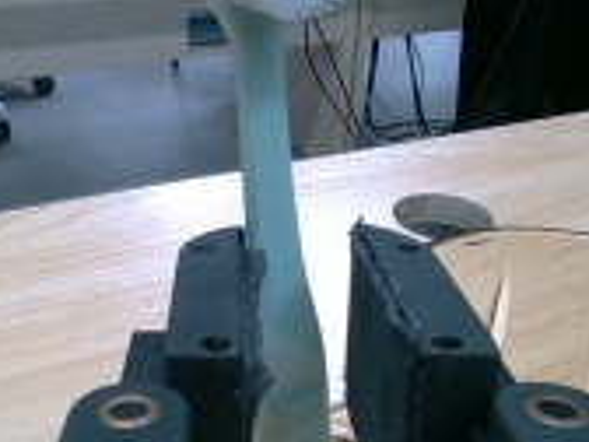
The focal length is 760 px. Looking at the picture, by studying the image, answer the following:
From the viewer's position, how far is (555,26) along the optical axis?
1.454 metres

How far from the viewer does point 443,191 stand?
41.9 cm

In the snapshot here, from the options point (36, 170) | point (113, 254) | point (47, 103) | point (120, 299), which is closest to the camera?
point (120, 299)

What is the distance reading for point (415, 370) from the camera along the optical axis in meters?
0.078

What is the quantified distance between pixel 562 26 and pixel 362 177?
3.855ft

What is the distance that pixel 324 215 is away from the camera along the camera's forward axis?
1.269 ft

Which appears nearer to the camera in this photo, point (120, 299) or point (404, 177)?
point (120, 299)

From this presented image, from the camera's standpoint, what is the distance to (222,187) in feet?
1.343

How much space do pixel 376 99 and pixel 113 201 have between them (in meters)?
1.610

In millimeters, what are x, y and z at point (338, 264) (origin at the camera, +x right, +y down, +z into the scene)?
(19, 20, 346)

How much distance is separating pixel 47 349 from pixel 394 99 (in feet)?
5.733

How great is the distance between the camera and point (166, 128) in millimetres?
2131

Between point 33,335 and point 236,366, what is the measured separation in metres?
0.231

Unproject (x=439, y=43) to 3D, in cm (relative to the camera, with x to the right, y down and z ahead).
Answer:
(33.6, -41.4, 184.2)

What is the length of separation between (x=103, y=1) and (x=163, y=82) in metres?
1.019

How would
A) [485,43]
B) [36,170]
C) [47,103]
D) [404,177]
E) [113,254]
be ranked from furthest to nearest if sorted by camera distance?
[47,103]
[36,170]
[485,43]
[404,177]
[113,254]

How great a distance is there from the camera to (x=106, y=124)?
6.964ft

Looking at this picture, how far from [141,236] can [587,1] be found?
1.328 metres

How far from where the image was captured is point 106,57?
149.3 centimetres

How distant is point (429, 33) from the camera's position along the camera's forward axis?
1.802 meters

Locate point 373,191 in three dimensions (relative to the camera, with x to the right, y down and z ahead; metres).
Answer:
(0.041, -0.016, 0.414)

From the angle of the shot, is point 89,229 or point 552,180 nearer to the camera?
point 89,229

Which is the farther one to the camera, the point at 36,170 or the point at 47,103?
the point at 47,103
